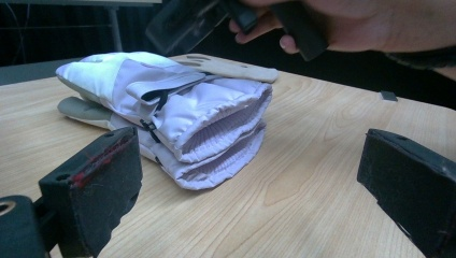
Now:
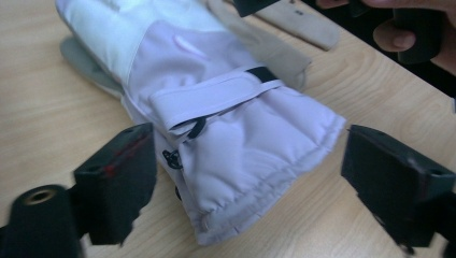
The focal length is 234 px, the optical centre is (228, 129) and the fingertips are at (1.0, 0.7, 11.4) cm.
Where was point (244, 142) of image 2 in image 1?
[198, 101]
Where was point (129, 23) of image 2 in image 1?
[109, 64]
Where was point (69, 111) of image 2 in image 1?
[66, 143]
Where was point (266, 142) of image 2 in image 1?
[213, 97]
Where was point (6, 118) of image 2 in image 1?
[13, 154]
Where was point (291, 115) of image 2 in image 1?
[229, 86]
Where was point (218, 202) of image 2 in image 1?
[182, 130]
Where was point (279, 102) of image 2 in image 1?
[220, 83]
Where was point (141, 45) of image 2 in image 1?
[119, 72]
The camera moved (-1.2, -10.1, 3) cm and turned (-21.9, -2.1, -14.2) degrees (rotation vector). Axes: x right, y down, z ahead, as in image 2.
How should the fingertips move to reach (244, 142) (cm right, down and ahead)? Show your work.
Same point in image 1: (198, 101)
Lens distortion: small
Without the rotation = (198, 101) rotated by (21.9, 2.1, 14.2) degrees = (224, -5)
Parallax in y = -5 - 142 = -147 px
Pixels from centre = -5 - 129 = -134 px
Depth = (focal length · move down - pixels from centre · move ahead) / parallax = (234 · (-10.1) - (-134) · 3) / (-147) = (-2363.4 - (-402)) / (-147) = -1961.4 / (-147) = 13.3 cm
Right of the camera = (x - centre x) · depth / focal length = (244 - 228) · 13.3 / 234 = 0.9 cm
Down from the camera = (y - centre y) · depth / focal length = (142 - 129) · 13.3 / 234 = 0.7 cm
Offset = (right, down, depth) - fingertips = (0.9, 0.7, 13.3) - (1.0, 0.7, 11.4) = (-0.1, 0.0, 1.9) cm
If I closed now, would that point be between the fingertips? no
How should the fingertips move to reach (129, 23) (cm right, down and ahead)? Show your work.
Same point in image 1: (109, 64)
Lens distortion: small
Without the rotation = (109, 64) rotated by (21.9, 2.1, 14.2) degrees = (129, -82)
Parallax in y = -82 - 23 = -105 px
Pixels from centre = -82 - 129 = -211 px
Depth = (focal length · move down - pixels from centre · move ahead) / parallax = (234 · (-10.1) - (-211) · 3) / (-105) = (-2363.4 - (-633)) / (-105) = -1730.4 / (-105) = 16.5 cm
Right of the camera = (x - centre x) · depth / focal length = (129 - 228) · 16.5 / 234 = -7.0 cm
Down from the camera = (y - centre y) · depth / focal length = (23 - 129) · 16.5 / 234 = -7.5 cm
Offset = (right, down, depth) - fingertips = (-7.0, -7.5, 16.5) - (1.0, 0.7, 11.4) = (-8.0, -8.2, 5.1) cm
If I closed now, would that point be between the fingertips? no
